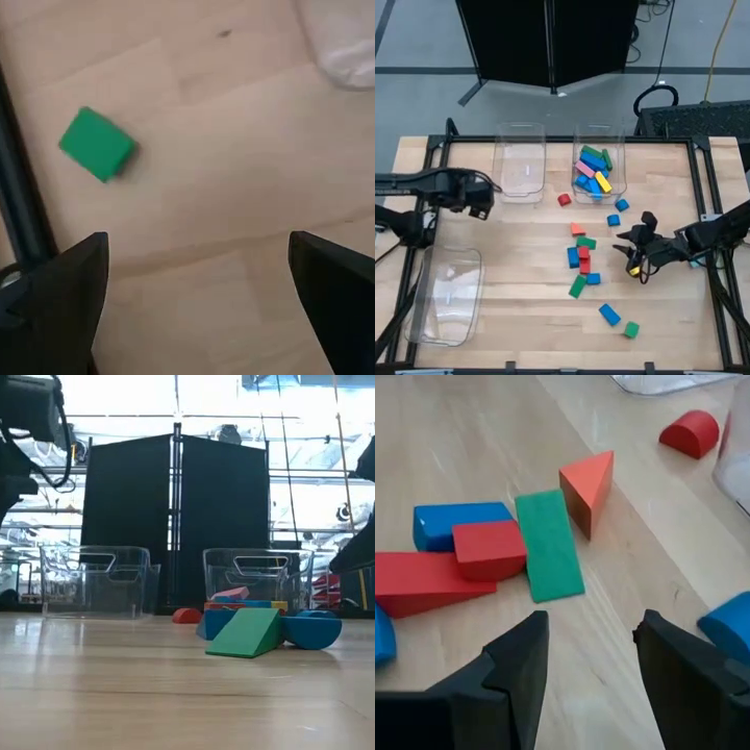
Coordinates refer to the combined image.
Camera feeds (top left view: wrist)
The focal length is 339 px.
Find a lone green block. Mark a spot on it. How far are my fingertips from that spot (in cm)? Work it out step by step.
Where the fingertips would meet: at (195, 250), depth ≈ 11.0 cm
Lone green block: at (97, 145), depth ≈ 20.5 cm
Ahead = object depth - fingertip depth = 20.5 - 11.0 = 9.5 cm
Right of the fingertips ≈ -5.1 cm
Down from the fingertips ≈ -4.7 cm
Total distance = √(ahead² + right² + down²) = √(9.5² + (-5.1)² + (-4.7)²) = 11.8 cm
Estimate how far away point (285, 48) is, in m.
0.195
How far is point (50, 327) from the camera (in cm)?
6.8
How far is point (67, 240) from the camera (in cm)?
23.2
